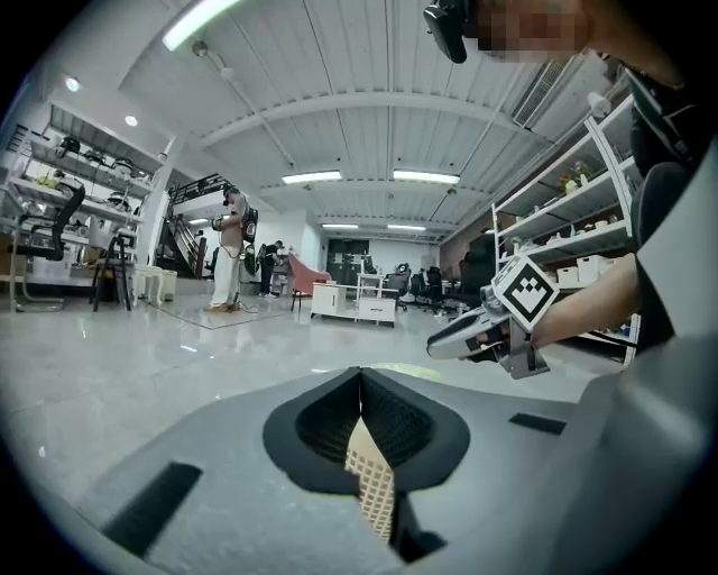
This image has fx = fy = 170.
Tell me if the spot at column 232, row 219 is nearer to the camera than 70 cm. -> nope
